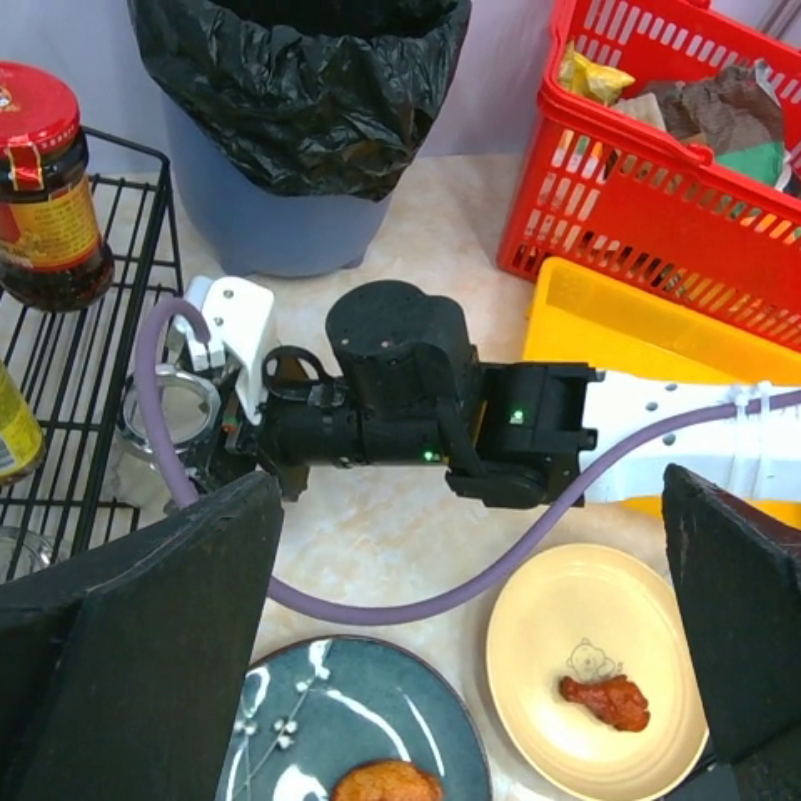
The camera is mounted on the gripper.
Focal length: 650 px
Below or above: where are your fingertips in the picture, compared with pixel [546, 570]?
above
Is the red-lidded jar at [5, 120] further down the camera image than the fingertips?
no
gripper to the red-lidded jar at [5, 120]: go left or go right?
left
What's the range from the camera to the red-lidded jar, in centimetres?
31.4 cm
